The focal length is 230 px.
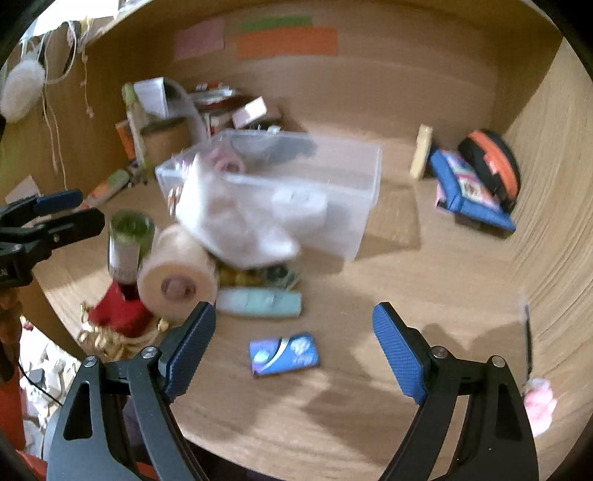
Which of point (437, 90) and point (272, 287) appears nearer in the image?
point (272, 287)

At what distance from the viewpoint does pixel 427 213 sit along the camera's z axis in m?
0.29

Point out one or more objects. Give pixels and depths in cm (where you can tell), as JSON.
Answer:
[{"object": "pale green tube", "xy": [259, 302], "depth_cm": 18.0}, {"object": "clear plastic bin", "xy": [356, 174]}, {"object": "small blue packet", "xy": [284, 353], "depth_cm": 15.3}, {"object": "white tape roll", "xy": [178, 274], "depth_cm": 15.2}, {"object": "wooden desk", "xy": [426, 259], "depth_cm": 22.6}]

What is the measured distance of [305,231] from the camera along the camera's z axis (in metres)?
0.23

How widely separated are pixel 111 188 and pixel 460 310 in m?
0.60

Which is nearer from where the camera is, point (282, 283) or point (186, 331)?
point (186, 331)

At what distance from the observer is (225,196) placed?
15.9cm

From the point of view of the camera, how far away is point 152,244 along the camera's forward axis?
161 millimetres

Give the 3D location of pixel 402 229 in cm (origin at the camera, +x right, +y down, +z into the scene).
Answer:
(13.9, -2.2, 26.6)

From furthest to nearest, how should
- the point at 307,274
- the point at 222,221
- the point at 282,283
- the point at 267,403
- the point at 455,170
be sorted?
the point at 455,170
the point at 307,274
the point at 282,283
the point at 222,221
the point at 267,403

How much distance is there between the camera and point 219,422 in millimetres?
118

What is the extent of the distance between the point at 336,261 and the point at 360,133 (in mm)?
304

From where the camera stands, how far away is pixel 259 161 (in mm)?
365

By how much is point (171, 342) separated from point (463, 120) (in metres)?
0.51

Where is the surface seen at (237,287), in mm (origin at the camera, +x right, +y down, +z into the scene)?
(-48, 36, 194)

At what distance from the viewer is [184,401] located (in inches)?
4.99

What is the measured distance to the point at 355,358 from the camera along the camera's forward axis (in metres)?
0.15

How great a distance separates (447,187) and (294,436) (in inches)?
12.97
